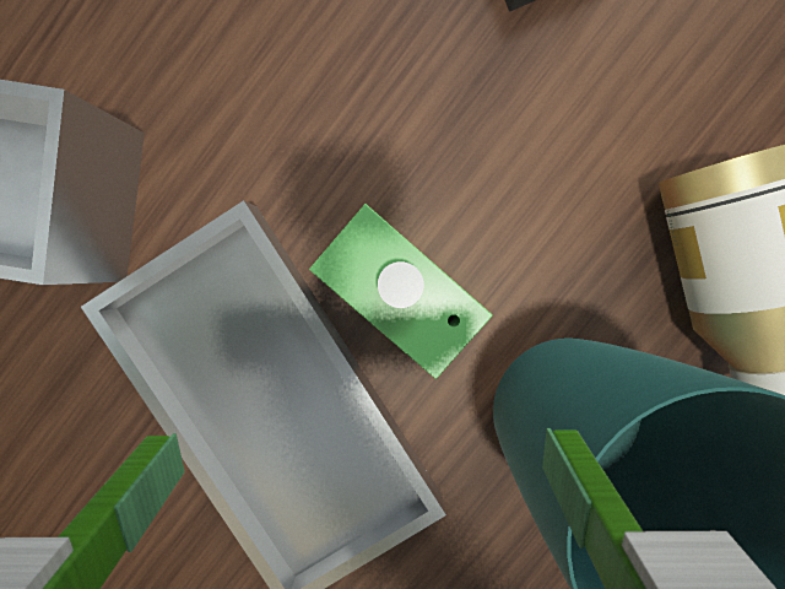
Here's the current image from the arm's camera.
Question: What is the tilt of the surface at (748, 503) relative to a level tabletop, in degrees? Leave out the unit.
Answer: 89

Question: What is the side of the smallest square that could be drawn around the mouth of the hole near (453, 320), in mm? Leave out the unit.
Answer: 7

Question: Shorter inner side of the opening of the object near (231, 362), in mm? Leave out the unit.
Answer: 92

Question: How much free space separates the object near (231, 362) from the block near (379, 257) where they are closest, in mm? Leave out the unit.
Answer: 9

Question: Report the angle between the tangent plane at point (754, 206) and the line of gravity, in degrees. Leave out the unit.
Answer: 73

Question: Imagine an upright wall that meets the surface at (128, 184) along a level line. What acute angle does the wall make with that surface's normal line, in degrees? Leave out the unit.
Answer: 90

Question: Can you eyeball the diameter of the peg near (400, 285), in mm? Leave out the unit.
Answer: 23

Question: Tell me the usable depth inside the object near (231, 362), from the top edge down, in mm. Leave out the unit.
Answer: 15

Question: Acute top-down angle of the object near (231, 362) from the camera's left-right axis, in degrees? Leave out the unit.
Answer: 58

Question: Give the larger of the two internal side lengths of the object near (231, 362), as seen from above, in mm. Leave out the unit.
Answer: 189

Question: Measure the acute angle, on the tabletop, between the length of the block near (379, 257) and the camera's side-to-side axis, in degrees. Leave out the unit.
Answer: 41

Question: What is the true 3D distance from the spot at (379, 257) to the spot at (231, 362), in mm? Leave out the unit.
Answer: 106

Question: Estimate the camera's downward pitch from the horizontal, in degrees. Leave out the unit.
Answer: 87

